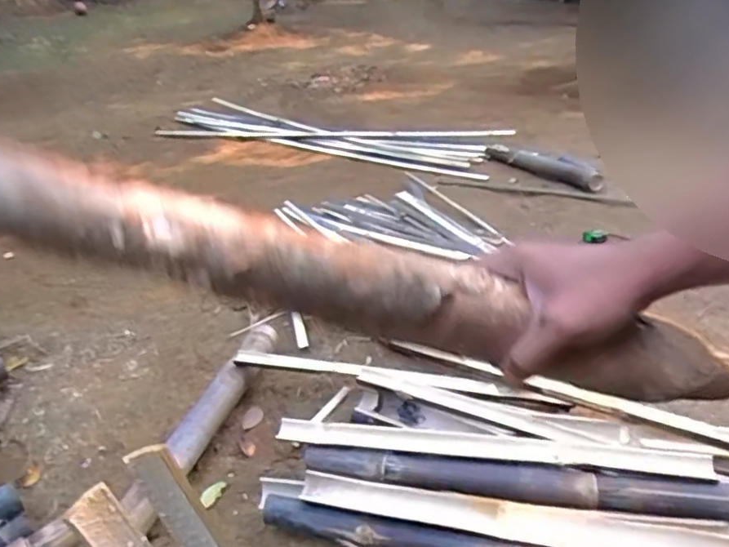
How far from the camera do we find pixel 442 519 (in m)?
1.164

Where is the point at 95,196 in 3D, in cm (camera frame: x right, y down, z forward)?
(-17.1, -4.9, 36.6)

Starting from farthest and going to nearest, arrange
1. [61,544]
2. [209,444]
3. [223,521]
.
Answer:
[209,444], [223,521], [61,544]

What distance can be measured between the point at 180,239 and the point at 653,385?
13.24 inches

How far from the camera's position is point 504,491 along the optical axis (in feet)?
3.995

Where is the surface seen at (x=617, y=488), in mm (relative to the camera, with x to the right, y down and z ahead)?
(486, 416, 1186)

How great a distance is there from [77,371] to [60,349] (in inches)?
8.11

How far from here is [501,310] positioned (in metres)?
0.399

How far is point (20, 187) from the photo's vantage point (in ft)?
1.203

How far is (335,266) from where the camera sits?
381 millimetres

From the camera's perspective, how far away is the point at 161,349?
1904mm

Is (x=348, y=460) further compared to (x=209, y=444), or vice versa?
(x=209, y=444)

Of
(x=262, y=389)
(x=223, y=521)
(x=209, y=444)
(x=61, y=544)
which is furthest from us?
(x=262, y=389)

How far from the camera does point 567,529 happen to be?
1133 millimetres

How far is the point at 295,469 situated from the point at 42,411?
82.5cm

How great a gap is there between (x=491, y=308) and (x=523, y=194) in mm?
2485

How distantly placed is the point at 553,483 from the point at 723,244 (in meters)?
0.956

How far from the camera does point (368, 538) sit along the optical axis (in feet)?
3.860

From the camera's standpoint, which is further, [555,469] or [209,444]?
[209,444]

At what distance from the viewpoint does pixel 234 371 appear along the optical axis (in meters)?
1.598

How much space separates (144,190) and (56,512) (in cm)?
129.9

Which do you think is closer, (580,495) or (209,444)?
(580,495)

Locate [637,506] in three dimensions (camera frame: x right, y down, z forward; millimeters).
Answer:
(516, 442, 1168)
